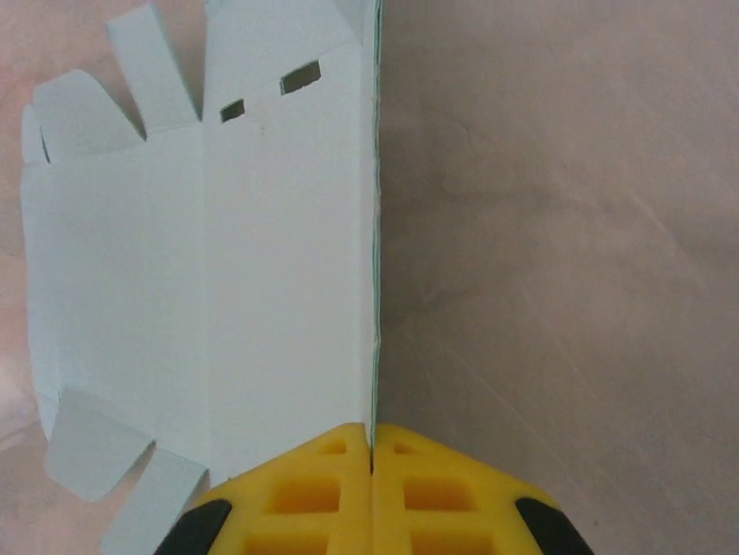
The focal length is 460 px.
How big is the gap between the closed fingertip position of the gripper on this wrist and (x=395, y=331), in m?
0.056

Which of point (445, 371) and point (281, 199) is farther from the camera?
point (281, 199)

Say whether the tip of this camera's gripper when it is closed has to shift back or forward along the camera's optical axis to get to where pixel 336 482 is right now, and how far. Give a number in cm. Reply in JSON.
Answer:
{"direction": "back", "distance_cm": 2.3}

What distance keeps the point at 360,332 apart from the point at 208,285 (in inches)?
3.31

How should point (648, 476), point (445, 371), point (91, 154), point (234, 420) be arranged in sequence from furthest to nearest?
point (91, 154)
point (234, 420)
point (445, 371)
point (648, 476)

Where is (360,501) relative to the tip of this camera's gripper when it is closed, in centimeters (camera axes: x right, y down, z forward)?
(-0.2, -0.4, -2.9)

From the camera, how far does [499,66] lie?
0.124 m

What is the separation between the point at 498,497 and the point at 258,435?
132 millimetres

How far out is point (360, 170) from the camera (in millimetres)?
144

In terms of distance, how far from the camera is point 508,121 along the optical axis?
12.3 cm

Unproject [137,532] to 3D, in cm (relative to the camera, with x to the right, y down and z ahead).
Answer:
(-9.5, 10.7, 19.0)

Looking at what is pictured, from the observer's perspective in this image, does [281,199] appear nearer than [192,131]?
Yes

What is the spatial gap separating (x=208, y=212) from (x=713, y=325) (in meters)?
0.175

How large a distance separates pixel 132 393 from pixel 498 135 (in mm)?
199

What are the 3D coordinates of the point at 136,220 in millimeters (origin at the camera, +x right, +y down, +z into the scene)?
(-109, -28, 216)

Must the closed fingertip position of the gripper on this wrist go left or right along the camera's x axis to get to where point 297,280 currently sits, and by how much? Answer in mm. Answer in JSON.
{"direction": "left", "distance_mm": 25}

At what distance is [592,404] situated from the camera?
0.369 ft

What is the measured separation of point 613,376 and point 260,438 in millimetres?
127

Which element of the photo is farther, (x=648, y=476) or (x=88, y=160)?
(x=88, y=160)

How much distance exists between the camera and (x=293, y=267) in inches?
6.43

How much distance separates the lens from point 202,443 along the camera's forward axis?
19.6 cm

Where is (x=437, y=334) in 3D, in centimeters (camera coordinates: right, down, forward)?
(2.2, 1.7, 13.6)

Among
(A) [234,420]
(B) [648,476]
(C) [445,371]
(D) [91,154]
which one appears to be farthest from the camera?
(D) [91,154]

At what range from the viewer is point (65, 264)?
0.805ft

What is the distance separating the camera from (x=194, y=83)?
20.1cm

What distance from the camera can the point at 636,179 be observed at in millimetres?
106

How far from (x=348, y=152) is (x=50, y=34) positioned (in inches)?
9.90
